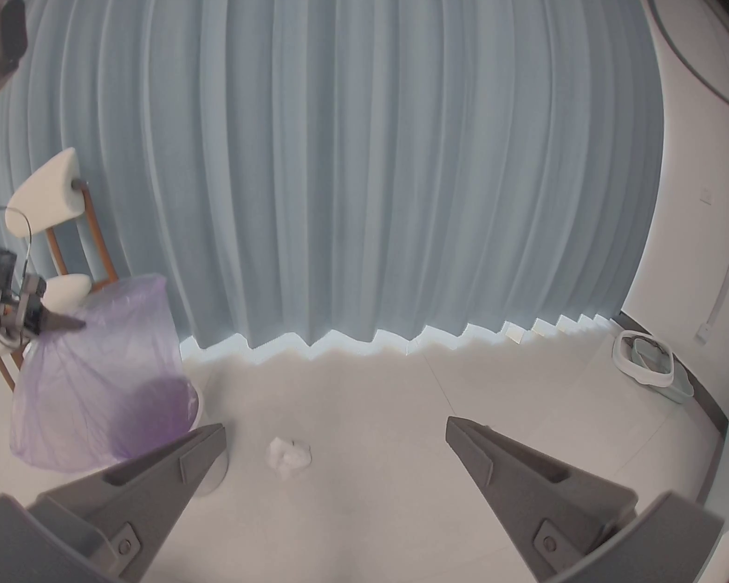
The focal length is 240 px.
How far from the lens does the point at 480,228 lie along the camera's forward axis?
738mm

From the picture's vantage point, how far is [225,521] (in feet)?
1.054

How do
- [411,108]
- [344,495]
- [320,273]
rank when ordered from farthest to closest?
1. [320,273]
2. [411,108]
3. [344,495]

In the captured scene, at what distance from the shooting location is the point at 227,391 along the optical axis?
641 millimetres

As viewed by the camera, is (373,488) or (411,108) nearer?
(373,488)

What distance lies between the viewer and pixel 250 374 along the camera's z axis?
2.345 feet

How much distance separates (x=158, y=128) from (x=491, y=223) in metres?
1.008

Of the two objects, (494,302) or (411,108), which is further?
(494,302)

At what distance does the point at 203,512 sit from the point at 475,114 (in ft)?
3.981

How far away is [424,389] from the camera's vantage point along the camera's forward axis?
689mm

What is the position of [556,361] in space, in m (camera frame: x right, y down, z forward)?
(0.751, 0.251, 0.774)

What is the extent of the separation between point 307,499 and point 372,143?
863 millimetres

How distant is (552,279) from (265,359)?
1.117m

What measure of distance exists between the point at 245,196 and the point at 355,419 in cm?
68.7

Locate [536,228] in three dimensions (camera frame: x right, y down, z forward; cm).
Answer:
(59.1, -22.1, 72.8)

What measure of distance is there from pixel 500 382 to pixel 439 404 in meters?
0.243

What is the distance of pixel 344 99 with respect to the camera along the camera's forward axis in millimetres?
538

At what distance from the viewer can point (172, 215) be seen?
1.790ft

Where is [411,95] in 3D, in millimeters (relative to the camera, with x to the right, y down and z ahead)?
(134, -518, 539)

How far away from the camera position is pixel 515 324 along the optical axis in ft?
3.046

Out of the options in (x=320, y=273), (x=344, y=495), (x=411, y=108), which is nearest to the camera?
(x=344, y=495)

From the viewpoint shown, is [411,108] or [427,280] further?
[427,280]

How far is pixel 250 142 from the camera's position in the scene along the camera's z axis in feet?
1.810
